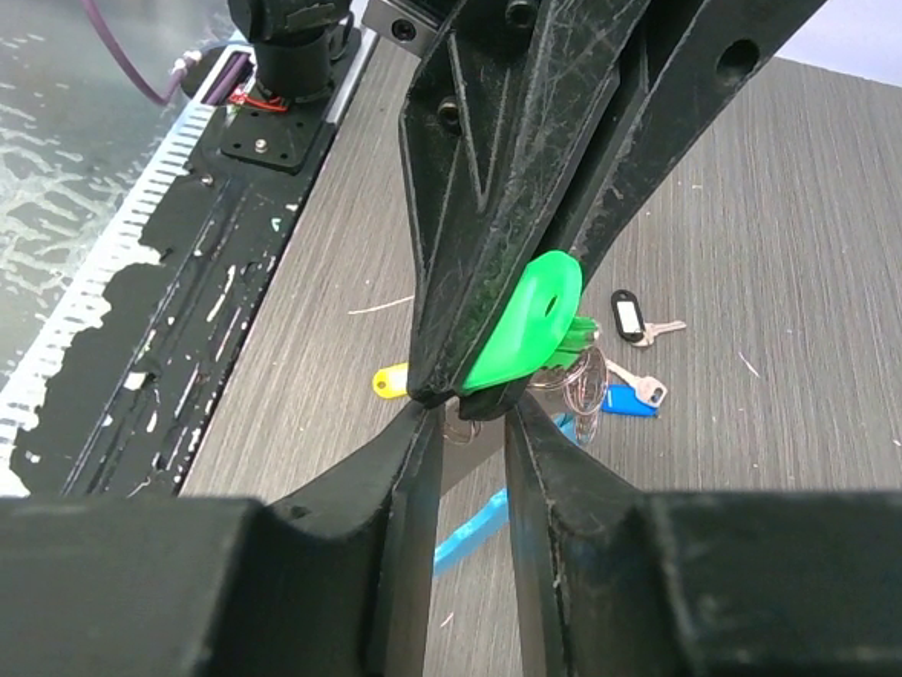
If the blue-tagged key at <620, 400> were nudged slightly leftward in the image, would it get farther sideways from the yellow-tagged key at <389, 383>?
no

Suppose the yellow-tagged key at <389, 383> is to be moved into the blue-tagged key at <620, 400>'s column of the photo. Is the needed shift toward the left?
no

